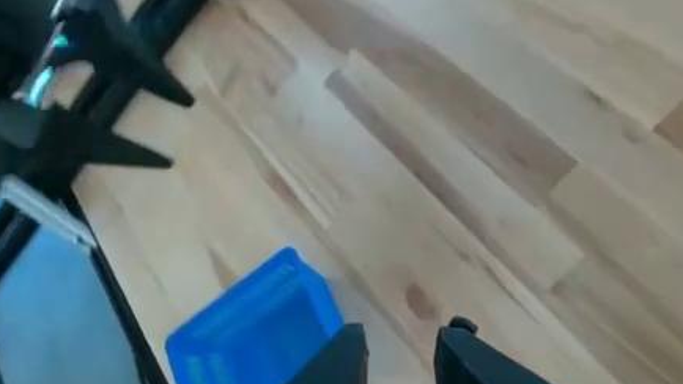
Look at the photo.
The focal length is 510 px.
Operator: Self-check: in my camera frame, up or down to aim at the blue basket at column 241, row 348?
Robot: down
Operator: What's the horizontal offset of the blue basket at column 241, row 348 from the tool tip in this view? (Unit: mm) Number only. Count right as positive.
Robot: -113
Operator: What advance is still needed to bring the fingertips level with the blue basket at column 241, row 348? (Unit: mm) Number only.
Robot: 312
